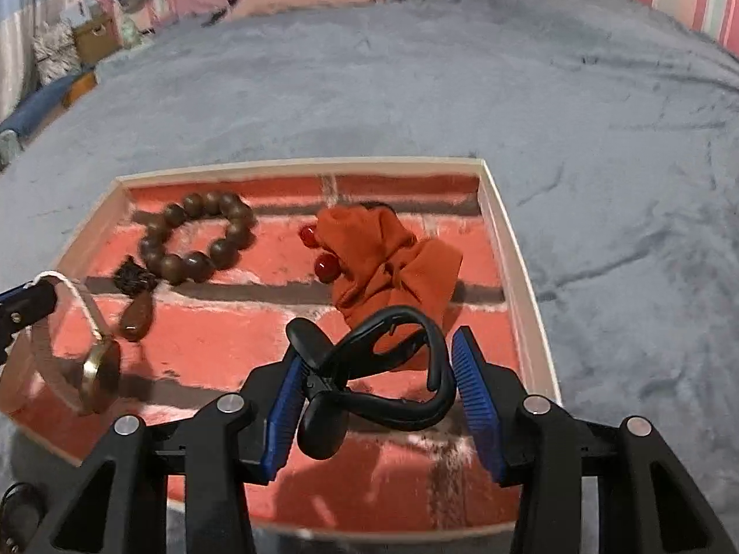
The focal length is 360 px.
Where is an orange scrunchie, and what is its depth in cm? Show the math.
Location: (387, 267)
Opposite edges: (341, 266), (459, 265)
Size in the image = √((459 - 341)² + (266 - 265)²) = 118 px
Real size ≈ 6.0 cm
Depth = focal length × real size / size in the image = 360 × 6.0 / 118 = 18.3 cm
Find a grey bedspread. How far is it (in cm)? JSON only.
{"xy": [672, 196], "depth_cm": 26.0}
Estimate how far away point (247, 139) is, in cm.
37.1
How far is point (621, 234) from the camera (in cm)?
24.4
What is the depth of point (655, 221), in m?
0.245
